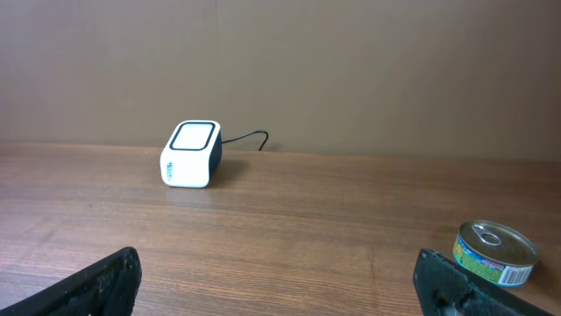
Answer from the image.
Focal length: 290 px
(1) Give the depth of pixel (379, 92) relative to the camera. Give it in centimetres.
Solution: Pixel (379, 92) sits 58.0 centimetres from the camera.
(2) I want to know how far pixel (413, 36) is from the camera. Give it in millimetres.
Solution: Pixel (413, 36) has a depth from the camera of 527 millimetres.
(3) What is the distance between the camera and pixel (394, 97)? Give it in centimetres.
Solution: The camera sees pixel (394, 97) at a depth of 58.0 centimetres.
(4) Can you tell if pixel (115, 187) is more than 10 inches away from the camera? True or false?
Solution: true
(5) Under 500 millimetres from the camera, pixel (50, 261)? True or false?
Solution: true
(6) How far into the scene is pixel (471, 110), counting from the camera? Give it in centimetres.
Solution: The distance between the lens and pixel (471, 110) is 57.0 centimetres.
